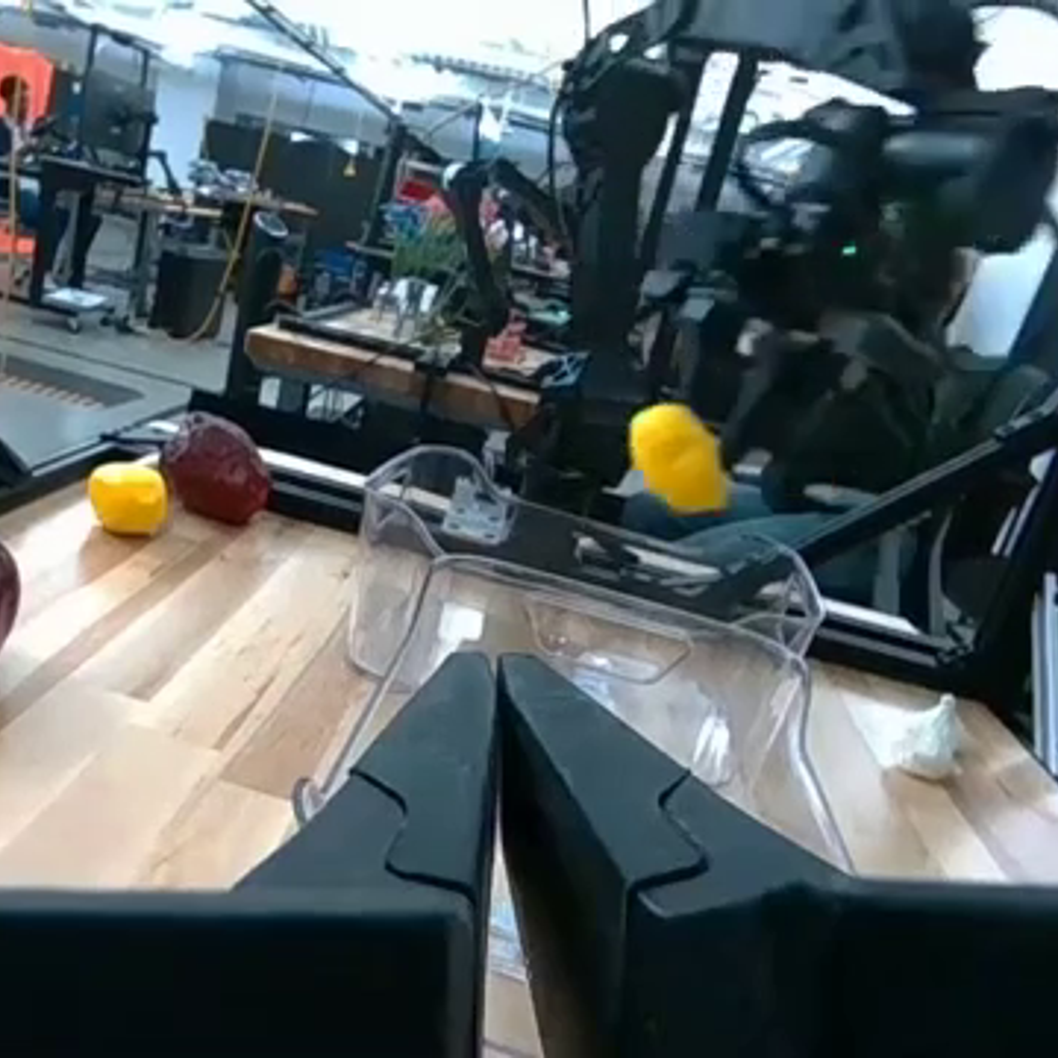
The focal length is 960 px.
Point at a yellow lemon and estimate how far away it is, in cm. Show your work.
Position in the image: (124, 483)
Endpoints: (92, 499), (166, 499)
Span in pixels = 166 - 92 = 74 px
True span ≈ 4.8 cm
Depth = focal length × true span / span in pixels = 960 × 4.8 / 74 = 62.3 cm
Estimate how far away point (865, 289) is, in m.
0.515
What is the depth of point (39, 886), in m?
0.334
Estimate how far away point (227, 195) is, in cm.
472.2
